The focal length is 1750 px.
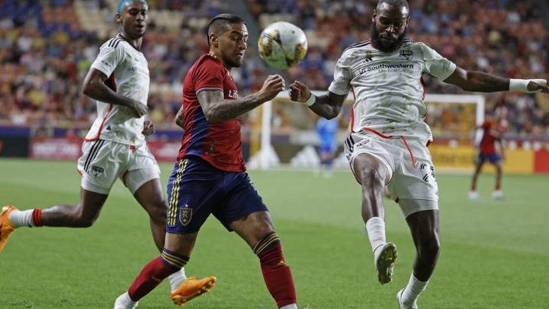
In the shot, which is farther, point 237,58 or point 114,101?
point 114,101

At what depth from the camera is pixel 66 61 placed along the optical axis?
72.5 metres

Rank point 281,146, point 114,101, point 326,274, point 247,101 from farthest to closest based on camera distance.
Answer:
point 281,146 → point 326,274 → point 114,101 → point 247,101

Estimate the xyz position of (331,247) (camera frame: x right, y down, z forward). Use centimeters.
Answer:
(79, 129, 2442)

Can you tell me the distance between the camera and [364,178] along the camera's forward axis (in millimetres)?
12761

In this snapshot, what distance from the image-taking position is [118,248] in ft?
76.1

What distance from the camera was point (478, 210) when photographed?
1442 inches

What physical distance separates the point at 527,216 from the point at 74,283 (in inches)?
705

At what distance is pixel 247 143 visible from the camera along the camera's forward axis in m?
67.4

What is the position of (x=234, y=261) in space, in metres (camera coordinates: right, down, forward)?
(-0.49, 1.30, 21.29)

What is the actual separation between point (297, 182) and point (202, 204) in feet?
128

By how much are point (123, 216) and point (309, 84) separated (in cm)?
4282

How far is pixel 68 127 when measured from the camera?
68522mm

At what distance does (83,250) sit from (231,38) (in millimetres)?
10634

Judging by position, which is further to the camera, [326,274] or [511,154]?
[511,154]

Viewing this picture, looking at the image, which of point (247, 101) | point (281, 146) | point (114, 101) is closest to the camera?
point (247, 101)

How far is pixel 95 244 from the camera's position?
78.9 feet

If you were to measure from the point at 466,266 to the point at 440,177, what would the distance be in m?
38.6

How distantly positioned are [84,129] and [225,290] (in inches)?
2039

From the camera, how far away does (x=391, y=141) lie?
13.5 meters

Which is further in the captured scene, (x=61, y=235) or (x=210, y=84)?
(x=61, y=235)

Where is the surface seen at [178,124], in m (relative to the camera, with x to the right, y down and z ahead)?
(-0.78, -0.24, 14.13)

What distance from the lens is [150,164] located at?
16.4 meters
